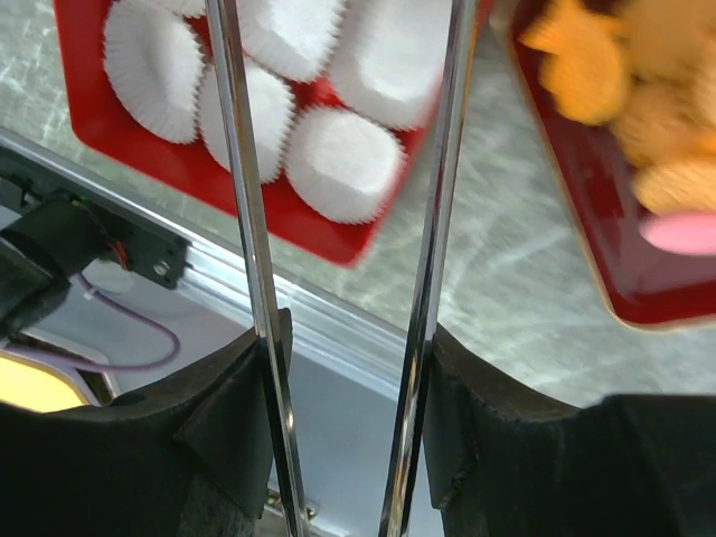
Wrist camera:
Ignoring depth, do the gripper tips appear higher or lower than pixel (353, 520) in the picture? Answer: Higher
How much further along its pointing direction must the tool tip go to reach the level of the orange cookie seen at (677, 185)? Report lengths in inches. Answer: 3.8 in
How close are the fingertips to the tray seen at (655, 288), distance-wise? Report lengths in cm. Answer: 24.5 cm
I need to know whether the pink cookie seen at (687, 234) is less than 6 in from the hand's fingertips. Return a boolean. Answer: False
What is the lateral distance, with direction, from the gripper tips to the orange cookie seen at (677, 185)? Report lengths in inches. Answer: Right by 6.5 in
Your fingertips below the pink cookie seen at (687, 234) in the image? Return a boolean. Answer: True
